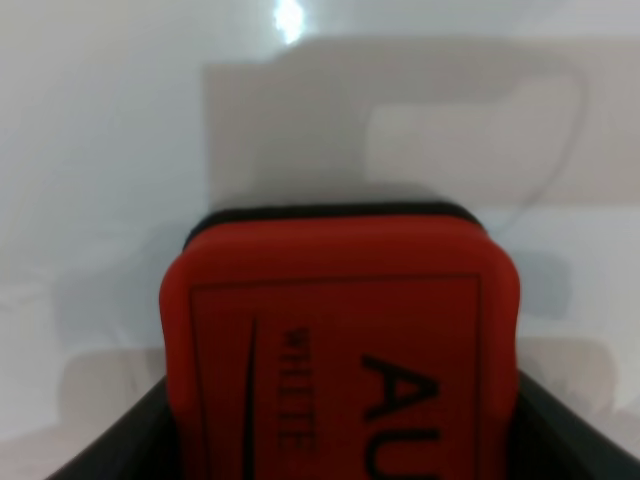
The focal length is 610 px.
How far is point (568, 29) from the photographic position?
9.8 cm

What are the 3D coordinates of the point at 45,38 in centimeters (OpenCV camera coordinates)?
(-4.3, -3.1, 9.6)

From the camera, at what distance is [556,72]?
0.327 ft

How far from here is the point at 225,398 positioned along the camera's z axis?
0.093 m

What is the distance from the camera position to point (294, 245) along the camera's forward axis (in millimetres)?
89

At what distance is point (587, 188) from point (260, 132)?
0.057 metres

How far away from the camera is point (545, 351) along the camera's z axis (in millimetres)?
115

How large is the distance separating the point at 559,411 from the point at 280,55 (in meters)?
0.069

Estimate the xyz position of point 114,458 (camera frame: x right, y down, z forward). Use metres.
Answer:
(-0.027, 0.029, 0.082)

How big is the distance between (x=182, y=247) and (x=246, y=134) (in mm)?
23

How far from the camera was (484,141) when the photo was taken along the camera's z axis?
10.2 cm

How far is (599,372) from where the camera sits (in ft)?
0.382

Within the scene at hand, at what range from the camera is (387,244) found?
0.291 feet

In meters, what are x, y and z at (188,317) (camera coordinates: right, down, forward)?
(-0.019, 0.012, 0.090)

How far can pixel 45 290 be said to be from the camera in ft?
0.354

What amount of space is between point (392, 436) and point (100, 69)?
0.074 m

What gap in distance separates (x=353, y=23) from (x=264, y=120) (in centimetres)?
2.1
